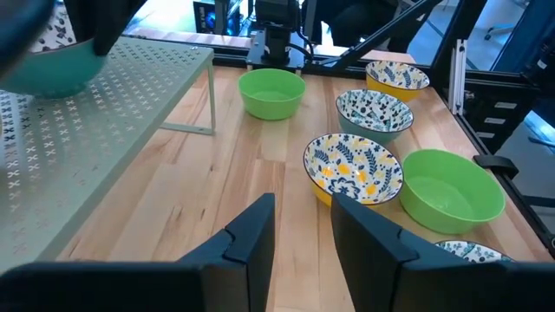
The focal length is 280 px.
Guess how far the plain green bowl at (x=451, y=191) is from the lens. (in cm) 39.0 cm.
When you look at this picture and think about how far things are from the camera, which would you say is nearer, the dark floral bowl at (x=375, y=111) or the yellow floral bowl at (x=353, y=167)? The yellow floral bowl.
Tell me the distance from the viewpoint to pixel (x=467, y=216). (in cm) 35.5 cm.
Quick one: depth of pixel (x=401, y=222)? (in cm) 34.8 cm.
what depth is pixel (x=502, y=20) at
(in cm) 318.3 cm.
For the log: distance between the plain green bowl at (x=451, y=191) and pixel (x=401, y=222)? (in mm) 104 mm.
